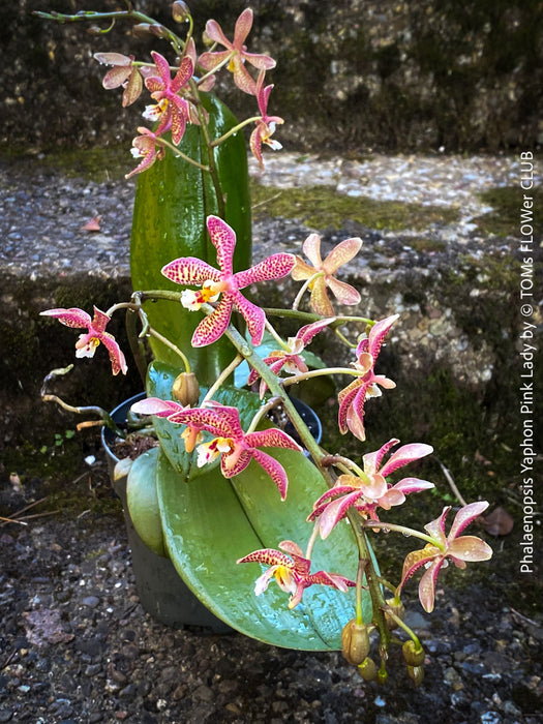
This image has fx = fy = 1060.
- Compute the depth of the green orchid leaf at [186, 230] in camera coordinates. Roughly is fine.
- 50 centimeters
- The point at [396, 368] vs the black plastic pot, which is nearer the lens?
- the black plastic pot
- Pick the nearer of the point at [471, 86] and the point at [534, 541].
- the point at [534, 541]
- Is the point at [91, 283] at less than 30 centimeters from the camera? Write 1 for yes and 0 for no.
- 0
